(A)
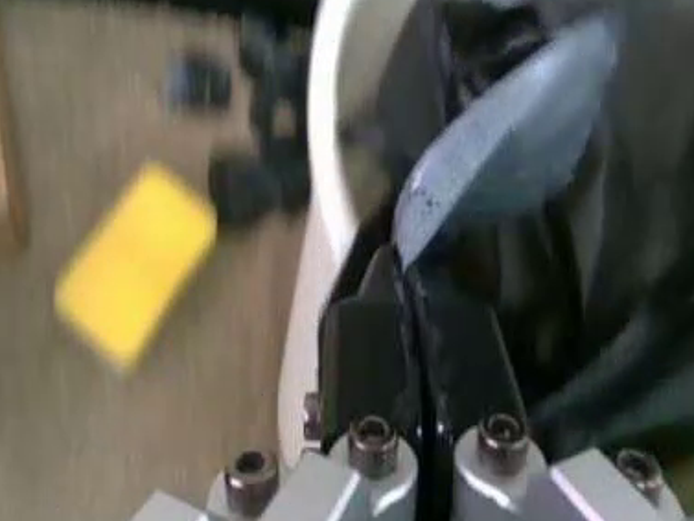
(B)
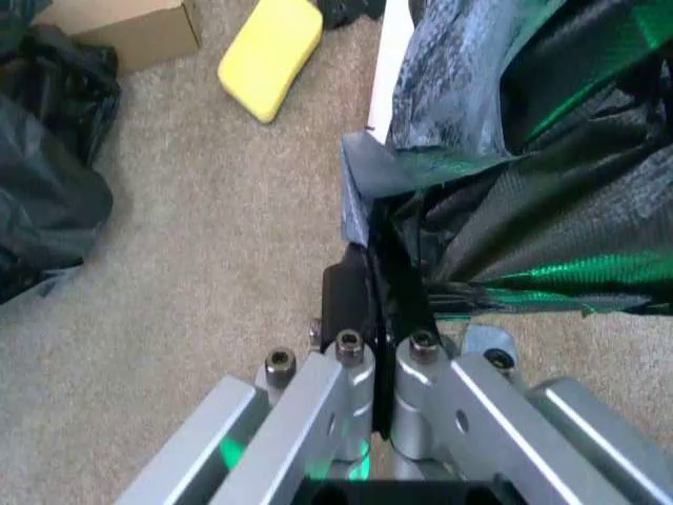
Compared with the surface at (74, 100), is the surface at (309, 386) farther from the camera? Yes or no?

No

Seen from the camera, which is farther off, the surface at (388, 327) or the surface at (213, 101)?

The surface at (213, 101)

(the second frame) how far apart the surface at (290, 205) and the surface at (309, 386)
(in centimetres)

~29.9 centimeters

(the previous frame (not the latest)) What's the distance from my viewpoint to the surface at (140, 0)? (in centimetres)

~53.9 centimeters

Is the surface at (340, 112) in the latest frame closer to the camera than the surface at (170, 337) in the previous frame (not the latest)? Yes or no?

Yes

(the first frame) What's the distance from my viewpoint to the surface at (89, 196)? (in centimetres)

~47.0 centimeters

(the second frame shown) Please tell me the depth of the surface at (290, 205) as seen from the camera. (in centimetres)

~36.5 centimeters

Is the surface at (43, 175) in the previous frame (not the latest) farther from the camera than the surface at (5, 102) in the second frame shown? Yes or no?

Yes

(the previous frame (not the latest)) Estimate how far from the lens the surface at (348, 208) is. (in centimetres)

~22.6 centimeters

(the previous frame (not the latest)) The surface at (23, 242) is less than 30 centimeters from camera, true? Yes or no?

No

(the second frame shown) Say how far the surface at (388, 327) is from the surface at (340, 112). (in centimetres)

~32.0 centimeters

